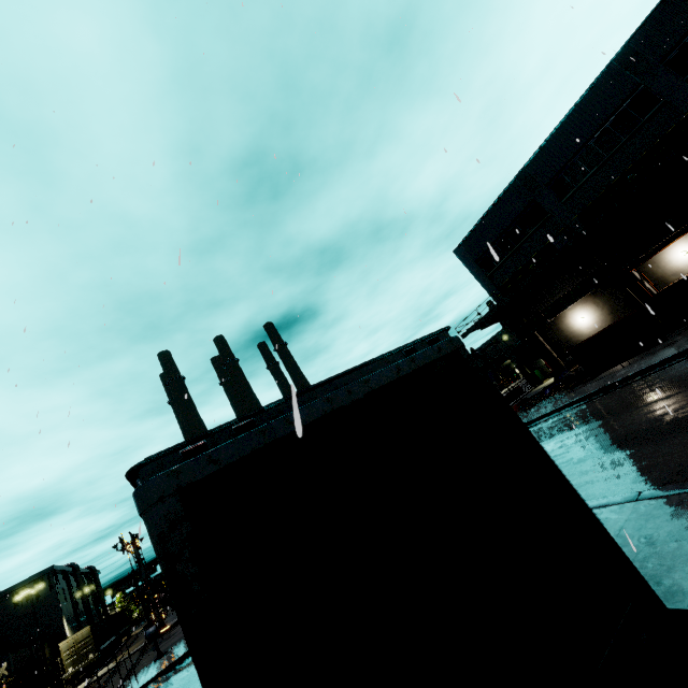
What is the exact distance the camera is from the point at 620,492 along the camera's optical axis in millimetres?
7176

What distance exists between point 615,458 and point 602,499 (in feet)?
9.68

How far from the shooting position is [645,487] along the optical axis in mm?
6809

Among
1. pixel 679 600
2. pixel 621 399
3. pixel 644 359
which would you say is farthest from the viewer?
pixel 644 359

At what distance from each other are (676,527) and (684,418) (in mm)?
5493

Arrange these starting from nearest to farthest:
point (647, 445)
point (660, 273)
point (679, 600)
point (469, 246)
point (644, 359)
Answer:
point (679, 600) < point (647, 445) < point (644, 359) < point (660, 273) < point (469, 246)

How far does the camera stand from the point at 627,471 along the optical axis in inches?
310

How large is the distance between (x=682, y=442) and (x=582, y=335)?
22.3 meters

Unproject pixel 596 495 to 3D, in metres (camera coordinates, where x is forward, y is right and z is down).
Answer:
(7.72, 5.66, 3.39)

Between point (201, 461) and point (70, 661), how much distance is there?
50.6 metres

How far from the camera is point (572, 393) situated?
19.8 m

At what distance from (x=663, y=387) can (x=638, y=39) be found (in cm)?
2178

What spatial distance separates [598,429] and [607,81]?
23019 mm

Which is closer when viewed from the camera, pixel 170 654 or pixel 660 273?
pixel 170 654

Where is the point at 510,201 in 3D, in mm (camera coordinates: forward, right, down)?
(28125, 13579, -11646)

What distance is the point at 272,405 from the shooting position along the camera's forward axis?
2.17 m

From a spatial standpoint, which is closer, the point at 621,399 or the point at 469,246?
the point at 621,399

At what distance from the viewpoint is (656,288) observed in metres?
22.5

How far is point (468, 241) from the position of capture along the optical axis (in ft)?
105

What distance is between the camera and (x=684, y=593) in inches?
150

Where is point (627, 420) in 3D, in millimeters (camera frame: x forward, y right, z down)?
(11008, 9064, 2460)

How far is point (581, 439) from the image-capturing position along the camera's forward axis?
12.1m

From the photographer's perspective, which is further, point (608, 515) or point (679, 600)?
point (608, 515)
